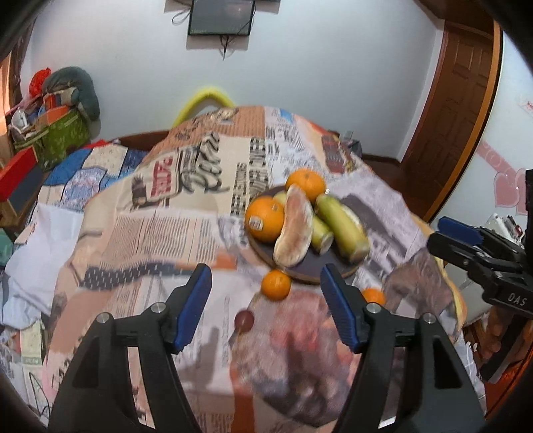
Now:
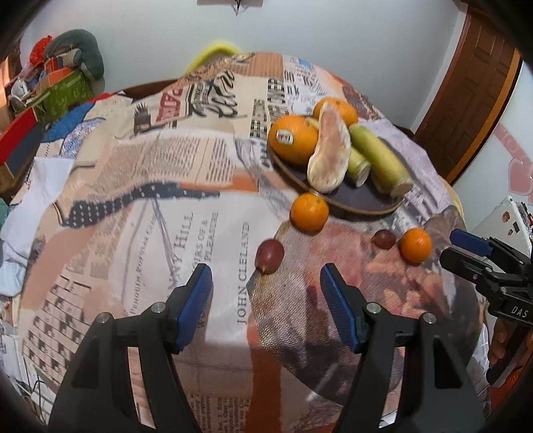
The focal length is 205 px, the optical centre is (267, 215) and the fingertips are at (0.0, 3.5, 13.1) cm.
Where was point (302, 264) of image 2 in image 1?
[269, 326]
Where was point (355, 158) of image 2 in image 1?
[320, 230]
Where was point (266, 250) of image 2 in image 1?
[240, 318]
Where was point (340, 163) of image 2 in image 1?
[303, 240]
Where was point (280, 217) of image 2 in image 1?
[253, 289]
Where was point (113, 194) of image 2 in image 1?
[122, 265]
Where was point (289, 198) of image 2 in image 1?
[260, 273]
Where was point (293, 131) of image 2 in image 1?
[263, 216]
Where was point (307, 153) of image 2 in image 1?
[275, 234]
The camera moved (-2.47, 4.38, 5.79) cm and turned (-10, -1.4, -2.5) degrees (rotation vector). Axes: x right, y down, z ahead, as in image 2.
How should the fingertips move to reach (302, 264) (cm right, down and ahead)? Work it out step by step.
Match in image 1: (269, 326)
Lens distortion: significant, but it mostly cancels in the depth
With the camera's turn undone = (269, 326) rotated by (10, 1.4, 2.5) degrees = (270, 283)
Disparity in x = 270 - 302 = -32 px
Pixels from centre = 270 - 267 = 3 px
Depth = (focal length × move right - pixels from centre × move ahead) / disparity = (205 × (-2.47) - 3 × 5.79) / (-32) = (-506.35 - 17.37) / (-32) = -523.72 / (-32) = 16.4 cm
Right of the camera ≈ 2.9 cm
Down from the camera ≈ 4.1 cm
Offset = (right, down, depth) - fingertips = (2.9, 4.1, 16.4) - (0.0, 3.5, 13.1) = (2.9, 0.6, 3.3) cm
Would the fingertips close on that exact spot? no
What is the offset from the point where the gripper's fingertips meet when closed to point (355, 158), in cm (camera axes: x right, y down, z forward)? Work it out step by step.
Match in image 1: (320, 230)
Lens distortion: too large to triangulate
Estimated depth ≈ 21.7 cm
Right of the camera ≈ 10.3 cm
Down from the camera ≈ -6.6 cm
Offset = (right, down, depth) - fingertips = (10.3, -6.6, 21.7) - (0.0, 3.5, 13.1) = (10.3, -10.1, 8.6) cm
Would the fingertips close on that exact spot? no
